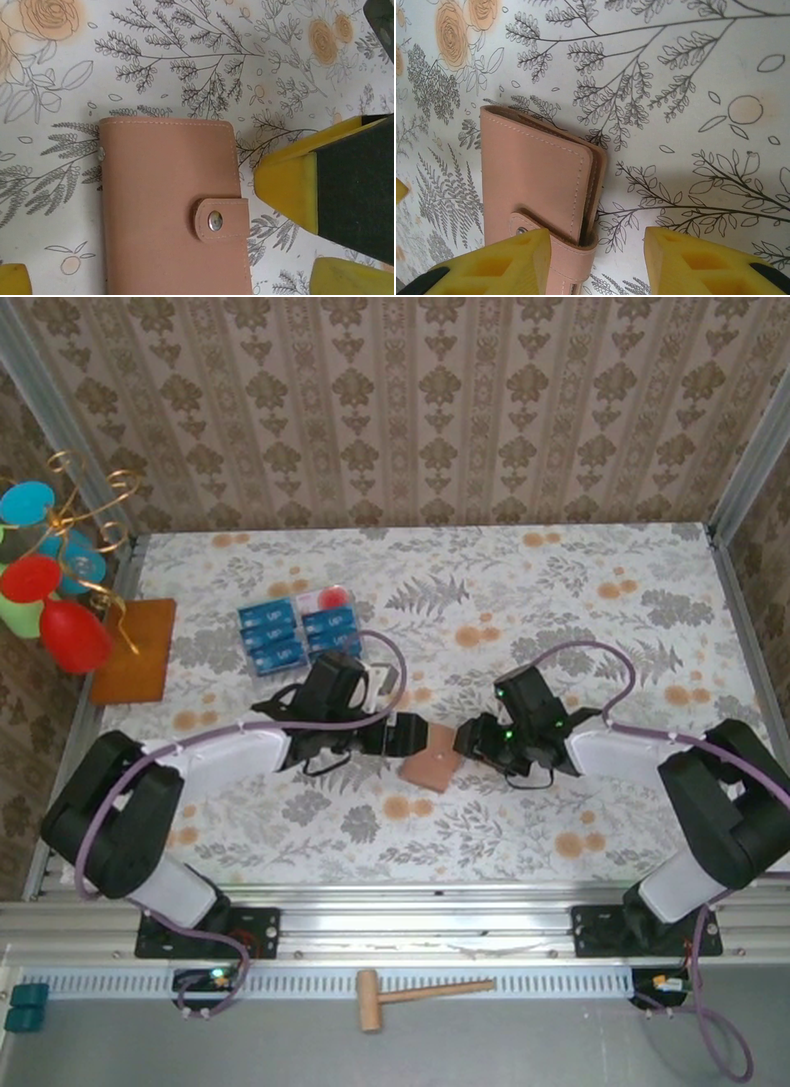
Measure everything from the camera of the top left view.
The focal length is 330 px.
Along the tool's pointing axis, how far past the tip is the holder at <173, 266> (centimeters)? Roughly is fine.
about 4 centimeters
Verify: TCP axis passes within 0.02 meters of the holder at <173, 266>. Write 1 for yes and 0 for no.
0
